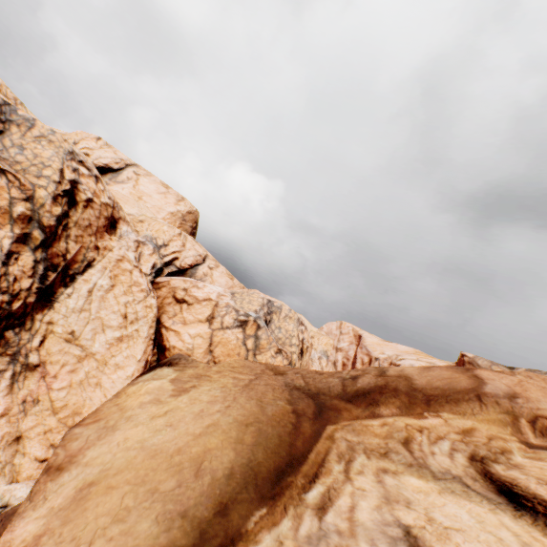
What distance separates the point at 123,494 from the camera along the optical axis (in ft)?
8.43

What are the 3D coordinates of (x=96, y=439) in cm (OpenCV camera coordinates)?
(-189, 179, 323)

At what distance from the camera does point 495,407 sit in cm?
541

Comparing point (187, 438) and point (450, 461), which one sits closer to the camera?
point (187, 438)

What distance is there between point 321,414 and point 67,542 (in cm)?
338

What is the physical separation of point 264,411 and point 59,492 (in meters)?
2.31

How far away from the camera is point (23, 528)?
7.73ft

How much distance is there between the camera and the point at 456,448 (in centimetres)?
446

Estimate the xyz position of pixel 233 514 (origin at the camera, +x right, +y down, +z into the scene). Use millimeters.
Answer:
(-349, 2109, 2587)

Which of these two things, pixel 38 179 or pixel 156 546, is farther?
pixel 38 179

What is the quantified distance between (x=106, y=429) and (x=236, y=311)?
104ft

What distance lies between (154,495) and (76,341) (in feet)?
82.9

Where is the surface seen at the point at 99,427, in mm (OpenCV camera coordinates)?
(-1972, 1756, 3423)

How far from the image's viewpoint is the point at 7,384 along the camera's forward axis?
19.1 m

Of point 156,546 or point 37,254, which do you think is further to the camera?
point 37,254

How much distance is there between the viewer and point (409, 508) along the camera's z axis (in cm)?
301

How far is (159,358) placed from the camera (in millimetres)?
30096

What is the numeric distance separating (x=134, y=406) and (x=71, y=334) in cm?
2375

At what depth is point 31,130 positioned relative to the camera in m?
21.5

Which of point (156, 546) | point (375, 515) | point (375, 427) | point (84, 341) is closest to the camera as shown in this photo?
point (156, 546)

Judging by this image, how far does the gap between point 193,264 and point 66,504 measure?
116ft

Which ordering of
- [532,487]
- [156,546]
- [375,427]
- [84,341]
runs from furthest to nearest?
[84,341]
[375,427]
[532,487]
[156,546]

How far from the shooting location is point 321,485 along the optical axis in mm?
3193
